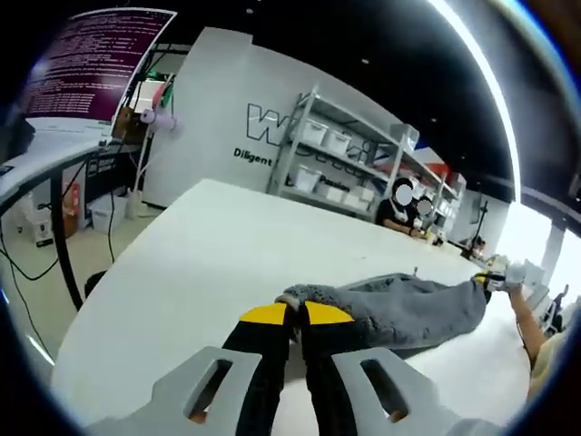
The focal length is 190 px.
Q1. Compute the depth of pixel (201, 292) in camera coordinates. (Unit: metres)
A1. Approx. 0.182 metres.

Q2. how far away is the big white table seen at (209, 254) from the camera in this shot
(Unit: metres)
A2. Approx. 0.262 metres.

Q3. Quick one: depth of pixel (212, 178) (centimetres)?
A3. Approx. 235.0 centimetres.

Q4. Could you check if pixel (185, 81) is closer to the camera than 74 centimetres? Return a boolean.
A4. False

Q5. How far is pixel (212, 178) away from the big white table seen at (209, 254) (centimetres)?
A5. Approx. 236.5 centimetres.

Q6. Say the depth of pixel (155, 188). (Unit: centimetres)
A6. Approx. 203.0 centimetres.

